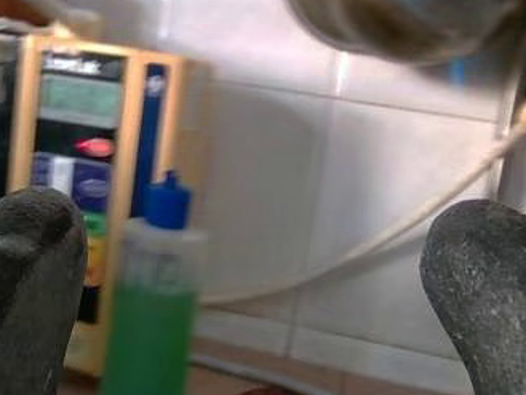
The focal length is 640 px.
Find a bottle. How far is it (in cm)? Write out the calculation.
Location: (144, 346)
Edge pixels: (112, 320), (191, 331)
Size in the image = sqrt((191 - 112)^2 + (331 - 320)^2) = 80 px
True size ≈ 5.5 cm
Depth = focal length * true size / size in the image = 640 * 5.5 / 80 = 44.0 cm
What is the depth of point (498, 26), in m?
0.499
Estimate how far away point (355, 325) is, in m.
0.656
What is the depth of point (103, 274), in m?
0.505
